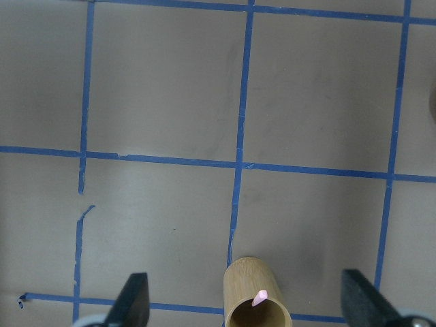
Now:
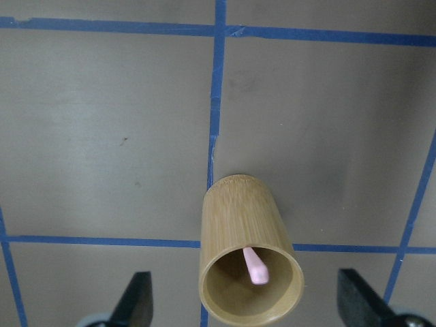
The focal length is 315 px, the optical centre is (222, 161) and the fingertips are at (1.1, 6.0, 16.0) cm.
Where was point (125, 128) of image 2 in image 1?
[175, 222]
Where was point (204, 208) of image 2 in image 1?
[226, 279]
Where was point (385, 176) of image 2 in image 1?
[351, 261]
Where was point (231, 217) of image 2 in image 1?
[245, 282]
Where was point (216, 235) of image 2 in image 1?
[236, 292]
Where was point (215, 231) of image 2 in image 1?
[235, 291]
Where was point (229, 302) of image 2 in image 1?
out of view
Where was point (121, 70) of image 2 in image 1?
[177, 186]
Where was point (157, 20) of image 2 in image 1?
[202, 158]
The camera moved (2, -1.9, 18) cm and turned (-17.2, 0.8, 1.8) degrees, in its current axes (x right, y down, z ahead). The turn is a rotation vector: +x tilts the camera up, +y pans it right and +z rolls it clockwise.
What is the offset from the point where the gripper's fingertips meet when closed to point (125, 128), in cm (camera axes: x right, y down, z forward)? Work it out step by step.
Same point in image 1: (175, 222)
Lens distortion: small
Corrected for the turn = (175, 222) rotated by (17.2, -0.8, -1.8) degrees = (172, 128)
Shift in x = 172 − 125 = 47 px
Pixels from centre = 172 − 222 = -50 px
Depth = (focal length × move right − pixels from centre × move ahead) / shift = (315 × 2 − (-50) × 18) / 47 = (630 − (-900)) / 47 = 1530 / 47 = 32.6 cm
Right of the camera = (x − centre x) × depth / focal length = (125 − 222) × 32.6 / 315 = -10.0 cm
Down from the camera = (y − centre y) × depth / focal length = (128 − 161) × 32.6 / 315 = -3.4 cm
From the fingertips = (right, down, depth) − fingertips = (-10.0, -3.4, 32.6) − (1.1, 6.0, 16.0) = (-11.1, -9.4, 16.6) cm
Would the fingertips close on that exact spot? no
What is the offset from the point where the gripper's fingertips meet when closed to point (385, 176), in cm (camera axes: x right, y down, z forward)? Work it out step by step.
Same point in image 1: (351, 261)
Lens distortion: small
Corrected for the turn = (351, 261) rotated by (17.2, -0.8, -1.8) degrees = (342, 159)
Shift in x = 342 − 385 = -43 px
Pixels from centre = 342 − 222 = 120 px
Depth = (focal length × move right − pixels from centre × move ahead) / shift = (315 × 2 − 120 × 18) / (-43) = (630 − 2160) / (-43) = -1530 / (-43) = 35.6 cm
Right of the camera = (x − centre x) × depth / focal length = (385 − 222) × 35.6 / 315 = 18.4 cm
Down from the camera = (y − centre y) × depth / focal length = (176 − 161) × 35.6 / 315 = 1.7 cm
From the fingertips = (right, down, depth) − fingertips = (18.4, 1.7, 35.6) − (1.1, 6.0, 16.0) = (17.3, -4.3, 19.6) cm
Would the fingertips close on that exact spot? no
